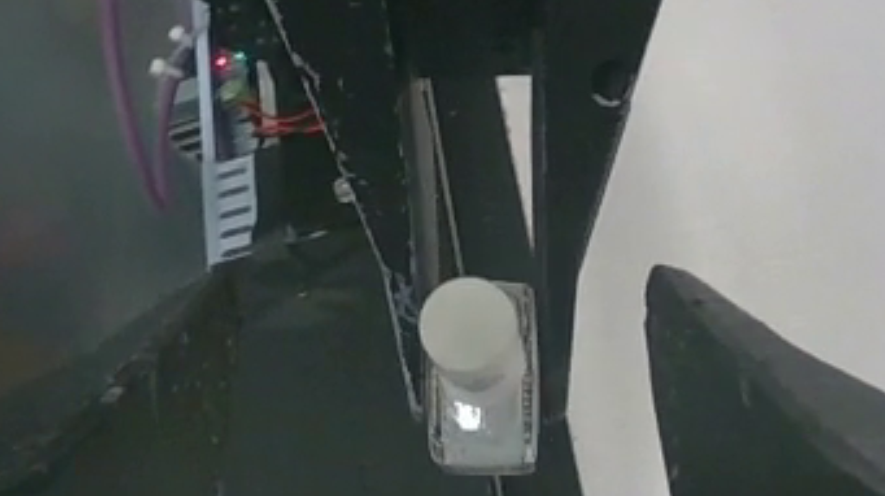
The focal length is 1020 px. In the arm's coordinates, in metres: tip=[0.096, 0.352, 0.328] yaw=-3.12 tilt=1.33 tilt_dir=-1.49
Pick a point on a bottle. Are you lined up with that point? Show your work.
Bottle: at (481, 377)
Going straight down, the gripper lands at: (463, 321)
Gap right in the picture: about 0.002 m
Gap up in the picture: about -0.008 m
Picture right, in the arm's axes = (cos(yaw), sin(yaw)) = (cos(-3.12), sin(-3.12)) = (-1.000, -0.022)
Picture up, in the arm's axes = (-sin(yaw), cos(yaw)) = (0.022, -1.000)
Move = gap right * picture right + gap up * picture up = 0.002 * (-1.000, -0.022) + (-0.008) * (0.022, -1.000) = (-0.002, 0.008) m
New position = tip + move = (0.096, 0.352) + (-0.002, 0.008) = (0.094, 0.360) m
Length of the move = sqrt((-0.002)^2 + 0.008^2) = 0.008 m
Lined up (within 0.02 m)? 0.008 < 0.02, so yes
